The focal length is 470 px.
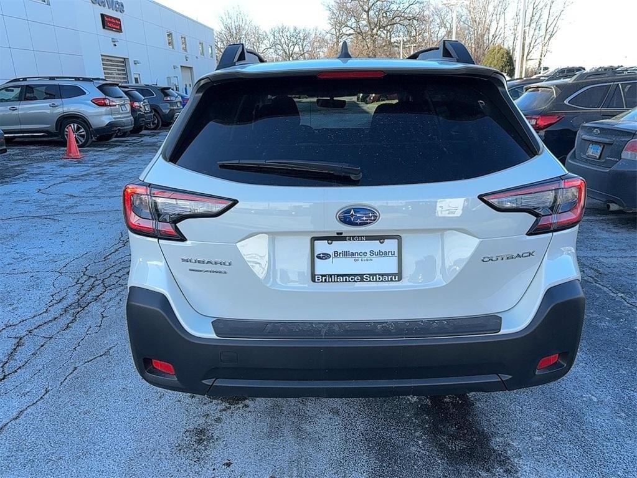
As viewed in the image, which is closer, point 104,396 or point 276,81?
point 276,81

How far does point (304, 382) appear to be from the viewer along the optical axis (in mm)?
2027

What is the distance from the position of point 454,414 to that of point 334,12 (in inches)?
2131

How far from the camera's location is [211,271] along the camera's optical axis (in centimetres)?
198

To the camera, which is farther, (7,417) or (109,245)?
(109,245)

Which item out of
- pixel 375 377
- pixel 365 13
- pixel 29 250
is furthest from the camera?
pixel 365 13

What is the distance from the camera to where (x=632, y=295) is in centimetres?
401

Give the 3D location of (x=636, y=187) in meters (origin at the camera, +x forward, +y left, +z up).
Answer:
(5.37, -3.63, 0.59)

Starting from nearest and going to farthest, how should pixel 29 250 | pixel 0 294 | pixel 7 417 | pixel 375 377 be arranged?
pixel 375 377 < pixel 7 417 < pixel 0 294 < pixel 29 250

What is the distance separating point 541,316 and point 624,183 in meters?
4.46

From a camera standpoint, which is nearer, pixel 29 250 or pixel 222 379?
pixel 222 379

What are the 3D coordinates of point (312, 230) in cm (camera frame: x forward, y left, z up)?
(189, 2, 3)

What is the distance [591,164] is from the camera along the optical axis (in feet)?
19.7

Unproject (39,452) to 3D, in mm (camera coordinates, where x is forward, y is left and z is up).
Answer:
(2393, 1421, -1088)

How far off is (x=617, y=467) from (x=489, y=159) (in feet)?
5.19

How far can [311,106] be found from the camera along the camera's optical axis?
2.29 metres

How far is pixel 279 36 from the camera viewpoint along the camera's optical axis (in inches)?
2643

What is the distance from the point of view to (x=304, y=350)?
1.96 meters

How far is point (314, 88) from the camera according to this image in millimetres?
2256

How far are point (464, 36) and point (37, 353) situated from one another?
5555 centimetres

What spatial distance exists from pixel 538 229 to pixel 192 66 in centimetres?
4646

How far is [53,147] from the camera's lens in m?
14.9

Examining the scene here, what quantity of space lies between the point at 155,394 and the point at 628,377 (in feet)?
9.51
